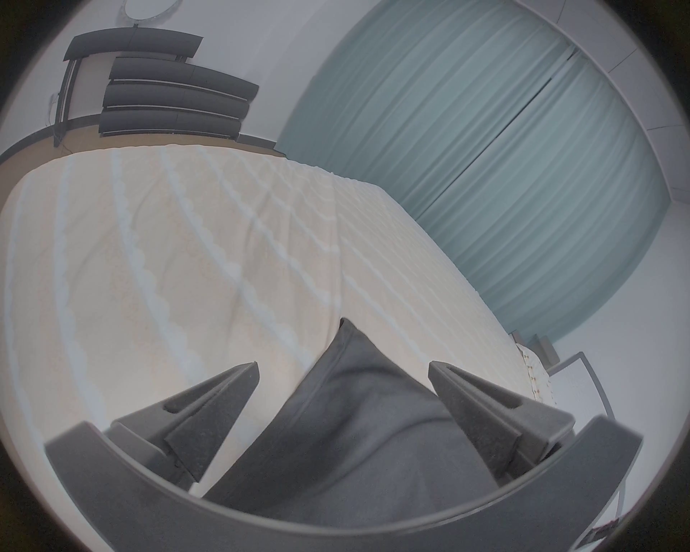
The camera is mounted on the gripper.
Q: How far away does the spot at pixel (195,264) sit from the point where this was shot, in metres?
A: The camera is 0.146 m from the spot at pixel (195,264).
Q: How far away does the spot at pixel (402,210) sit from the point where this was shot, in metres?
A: The camera is 1.035 m from the spot at pixel (402,210).
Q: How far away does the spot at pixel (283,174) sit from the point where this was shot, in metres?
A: The camera is 0.373 m from the spot at pixel (283,174).
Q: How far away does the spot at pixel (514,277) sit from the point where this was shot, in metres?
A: The camera is 1.116 m from the spot at pixel (514,277).
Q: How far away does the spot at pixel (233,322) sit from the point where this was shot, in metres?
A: The camera is 0.139 m from the spot at pixel (233,322).
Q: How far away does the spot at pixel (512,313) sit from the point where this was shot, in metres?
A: The camera is 1.199 m from the spot at pixel (512,313).
